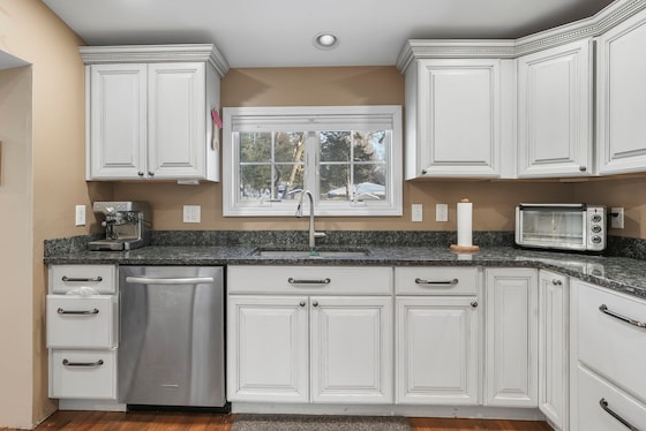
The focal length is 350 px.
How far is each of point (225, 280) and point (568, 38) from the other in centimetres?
232

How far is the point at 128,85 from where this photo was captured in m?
2.16

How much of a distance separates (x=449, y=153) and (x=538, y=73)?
0.68m

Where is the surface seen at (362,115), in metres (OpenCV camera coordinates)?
(0.28, -0.72, 2.51)

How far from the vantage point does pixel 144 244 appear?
7.73ft

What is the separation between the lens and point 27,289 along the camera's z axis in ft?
5.85

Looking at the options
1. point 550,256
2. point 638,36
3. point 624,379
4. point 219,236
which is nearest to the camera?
point 624,379

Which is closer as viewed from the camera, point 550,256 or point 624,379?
point 624,379

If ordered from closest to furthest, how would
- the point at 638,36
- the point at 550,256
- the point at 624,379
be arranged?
the point at 624,379
the point at 638,36
the point at 550,256

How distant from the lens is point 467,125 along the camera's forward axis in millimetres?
2159

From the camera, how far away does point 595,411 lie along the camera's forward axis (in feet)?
4.96

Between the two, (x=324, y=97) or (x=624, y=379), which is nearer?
(x=624, y=379)

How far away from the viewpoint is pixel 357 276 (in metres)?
1.91

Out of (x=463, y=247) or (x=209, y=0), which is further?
(x=463, y=247)

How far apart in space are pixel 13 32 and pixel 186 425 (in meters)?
2.19

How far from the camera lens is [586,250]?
2.04 m

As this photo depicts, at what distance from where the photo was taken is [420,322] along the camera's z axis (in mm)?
1901

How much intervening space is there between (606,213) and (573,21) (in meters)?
1.15

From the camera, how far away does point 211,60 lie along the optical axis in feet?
7.32

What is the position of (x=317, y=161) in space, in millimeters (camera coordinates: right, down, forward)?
(-43, -398, 2571)

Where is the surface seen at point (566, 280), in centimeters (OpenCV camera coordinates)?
(116, 31, 170)

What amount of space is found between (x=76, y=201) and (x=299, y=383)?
1733 millimetres

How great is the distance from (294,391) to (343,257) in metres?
0.78
